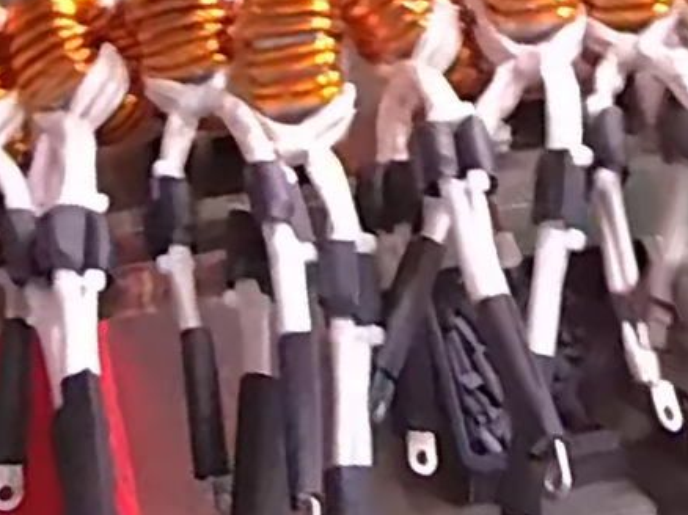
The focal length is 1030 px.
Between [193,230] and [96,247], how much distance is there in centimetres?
4.9

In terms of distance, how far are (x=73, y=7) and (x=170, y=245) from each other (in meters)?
0.134

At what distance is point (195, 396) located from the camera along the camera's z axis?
403 mm

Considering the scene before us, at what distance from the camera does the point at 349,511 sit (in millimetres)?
343

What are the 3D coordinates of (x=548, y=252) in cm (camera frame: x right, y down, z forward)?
(7.6, -0.2, 38.3)

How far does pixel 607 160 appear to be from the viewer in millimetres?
414

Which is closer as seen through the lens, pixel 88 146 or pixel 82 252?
pixel 82 252

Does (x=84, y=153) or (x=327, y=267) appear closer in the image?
(x=327, y=267)

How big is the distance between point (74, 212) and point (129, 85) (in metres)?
0.094

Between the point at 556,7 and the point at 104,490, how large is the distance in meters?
0.279

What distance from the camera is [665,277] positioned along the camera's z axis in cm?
40.1

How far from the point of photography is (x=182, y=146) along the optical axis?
438 millimetres

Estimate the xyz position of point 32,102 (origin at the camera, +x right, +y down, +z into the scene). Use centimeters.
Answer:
(-14.0, -6.9, 46.3)

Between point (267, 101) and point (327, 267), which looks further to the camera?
point (267, 101)

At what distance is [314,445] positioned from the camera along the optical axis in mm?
324

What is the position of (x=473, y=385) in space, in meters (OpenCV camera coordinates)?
(0.106, 0.105, 0.842)

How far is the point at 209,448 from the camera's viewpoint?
0.391m

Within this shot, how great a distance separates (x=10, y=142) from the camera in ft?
1.540

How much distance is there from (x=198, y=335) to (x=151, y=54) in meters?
0.129

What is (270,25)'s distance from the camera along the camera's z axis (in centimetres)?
43.5

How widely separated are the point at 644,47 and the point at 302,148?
0.511 ft
